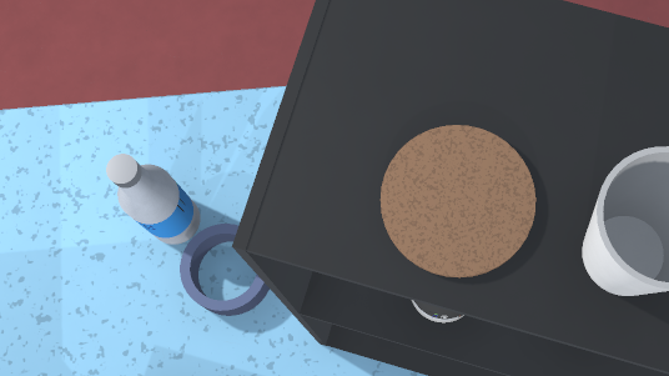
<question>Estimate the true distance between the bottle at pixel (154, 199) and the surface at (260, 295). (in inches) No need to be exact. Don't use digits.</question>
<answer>Seven inches.</answer>
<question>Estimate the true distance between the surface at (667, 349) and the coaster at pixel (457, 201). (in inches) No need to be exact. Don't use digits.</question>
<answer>Five inches.</answer>
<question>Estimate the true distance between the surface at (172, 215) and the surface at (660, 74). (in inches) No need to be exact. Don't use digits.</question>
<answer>Twenty-five inches.</answer>
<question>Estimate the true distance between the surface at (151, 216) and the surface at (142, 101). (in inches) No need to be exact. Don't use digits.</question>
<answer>Nine inches.</answer>
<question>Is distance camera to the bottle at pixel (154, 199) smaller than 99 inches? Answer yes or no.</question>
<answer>Yes.</answer>
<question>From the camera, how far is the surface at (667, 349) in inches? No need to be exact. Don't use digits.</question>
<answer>Twenty-one inches.</answer>
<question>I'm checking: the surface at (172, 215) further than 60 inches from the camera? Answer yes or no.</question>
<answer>No.</answer>
